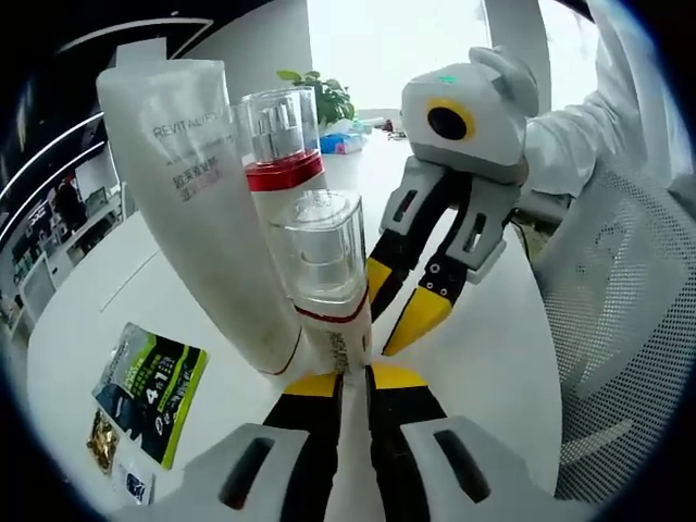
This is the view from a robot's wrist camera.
Q1. Assess if pixel (236, 98) is at a larger distance from the camera than pixel (460, 230).
A1. yes

Q2. Between pixel (236, 98) and pixel (196, 320), what's the distance? Report lengths in inches. A rough figure will do.
A2. 117

Q3. the camera and pixel (480, 149) less than 3 inches apart?
A3. no

Q4. Estimate the camera's range to pixel (458, 286). Report lengths in inches. A rough figure will do.
A4. 5

